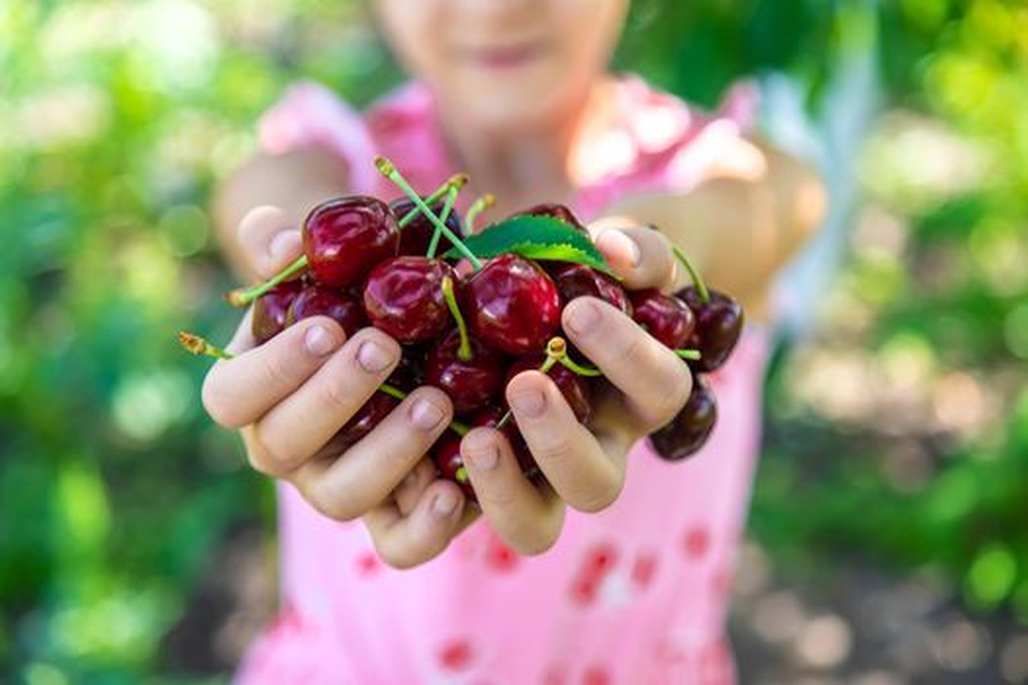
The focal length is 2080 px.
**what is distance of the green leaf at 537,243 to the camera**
about 51.8 cm

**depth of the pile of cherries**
about 51.4 cm

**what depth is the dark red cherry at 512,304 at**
about 50.4 cm

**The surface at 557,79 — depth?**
about 70.8 cm

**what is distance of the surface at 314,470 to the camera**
about 55.4 cm

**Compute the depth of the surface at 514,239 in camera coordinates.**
about 52.0 cm

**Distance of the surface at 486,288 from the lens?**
about 50.9 cm

